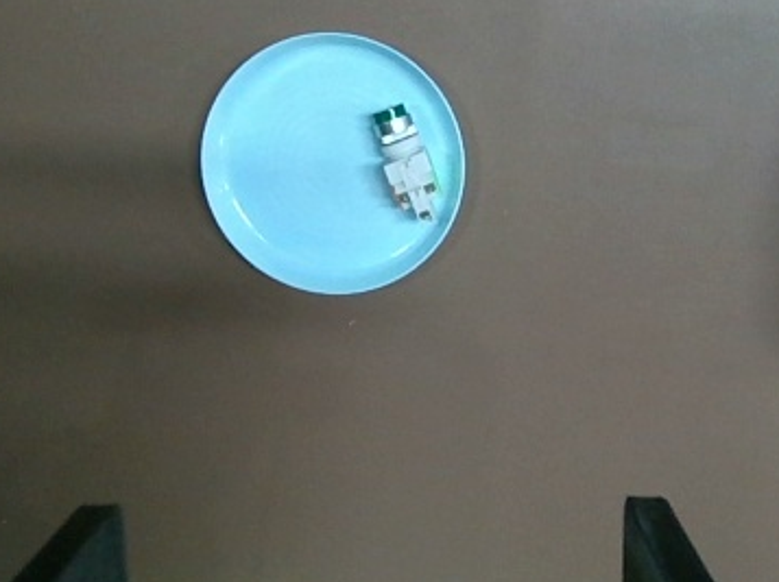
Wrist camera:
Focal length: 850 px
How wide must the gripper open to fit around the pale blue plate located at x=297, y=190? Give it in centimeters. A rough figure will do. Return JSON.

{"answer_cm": 18}

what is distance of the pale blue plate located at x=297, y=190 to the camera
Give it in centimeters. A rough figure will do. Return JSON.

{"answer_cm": 60}

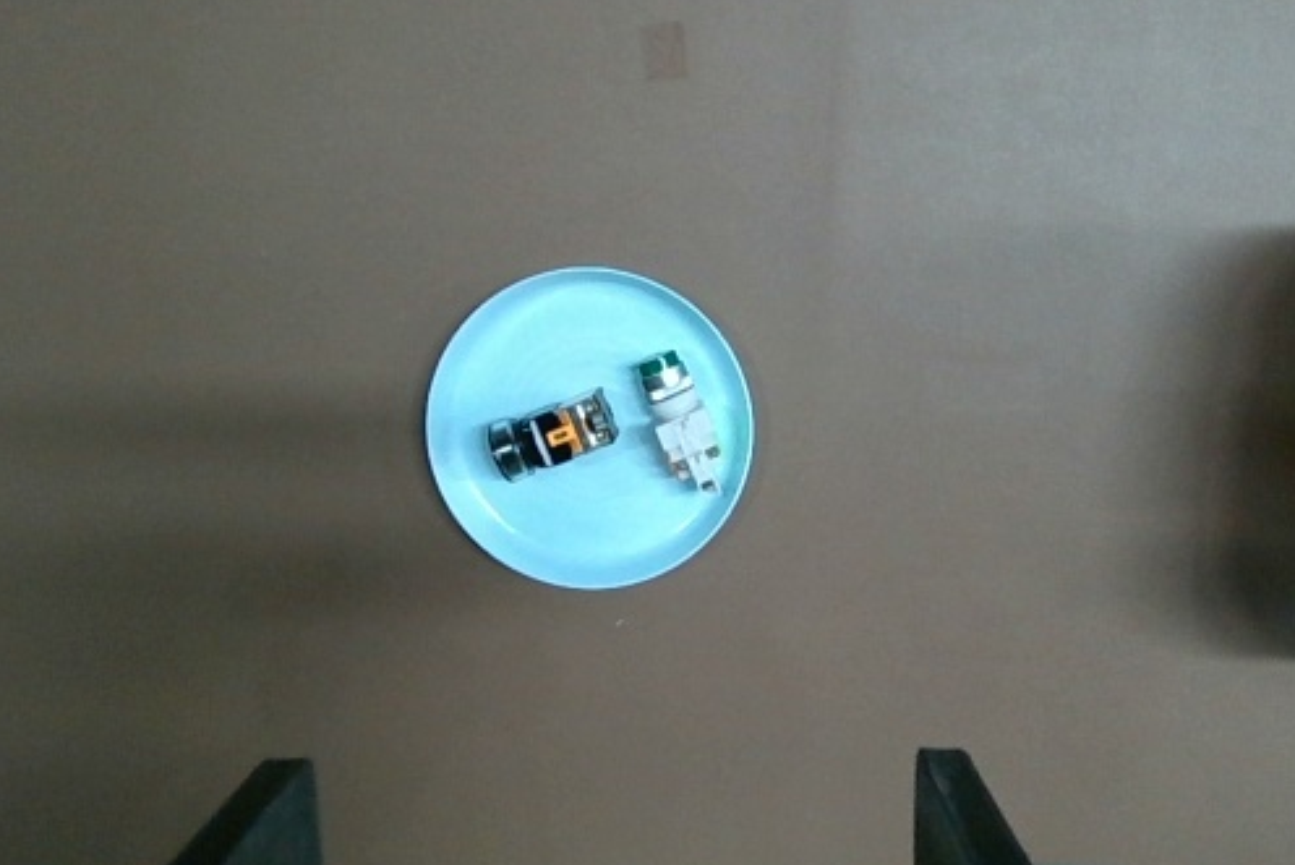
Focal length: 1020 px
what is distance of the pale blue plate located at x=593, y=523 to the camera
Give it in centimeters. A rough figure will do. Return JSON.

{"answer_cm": 59}

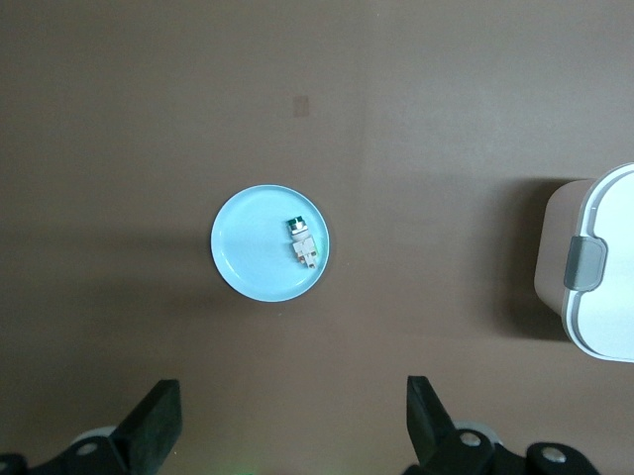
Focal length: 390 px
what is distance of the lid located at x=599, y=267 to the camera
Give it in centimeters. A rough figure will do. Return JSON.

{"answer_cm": 44}

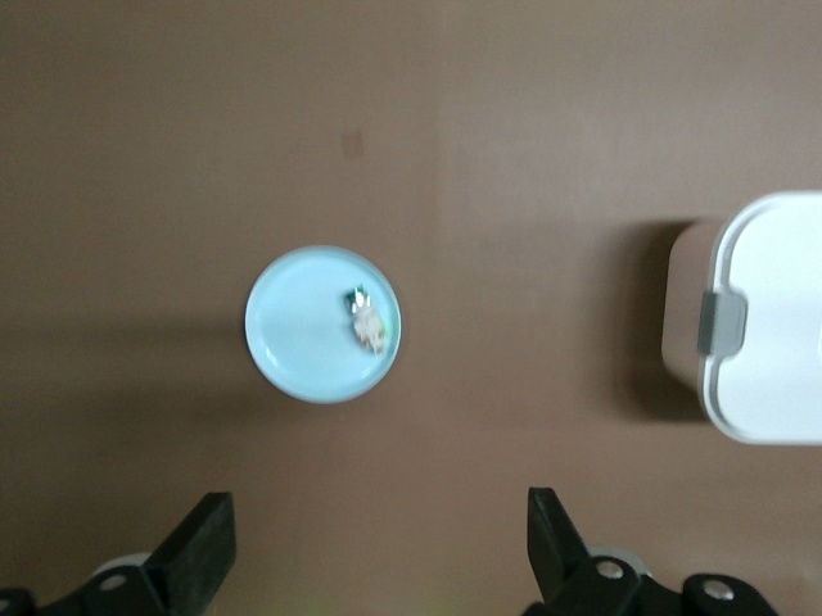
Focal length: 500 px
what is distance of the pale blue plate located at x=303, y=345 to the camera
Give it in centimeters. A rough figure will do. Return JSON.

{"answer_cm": 61}

